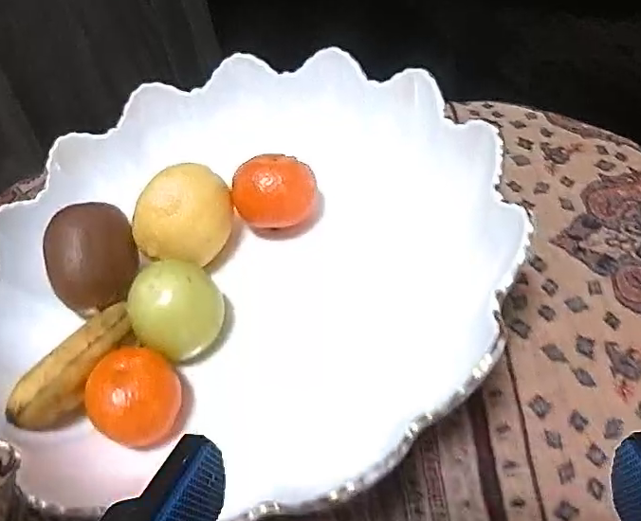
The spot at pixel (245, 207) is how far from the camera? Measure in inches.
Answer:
12.5 in
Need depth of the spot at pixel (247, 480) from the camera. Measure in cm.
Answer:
24.2 cm
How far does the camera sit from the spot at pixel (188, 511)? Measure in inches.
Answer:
3.9 in
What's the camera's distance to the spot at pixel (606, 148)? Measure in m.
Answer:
0.342 m
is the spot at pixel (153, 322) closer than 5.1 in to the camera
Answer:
no
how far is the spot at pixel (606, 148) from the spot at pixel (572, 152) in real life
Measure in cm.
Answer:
2.5 cm
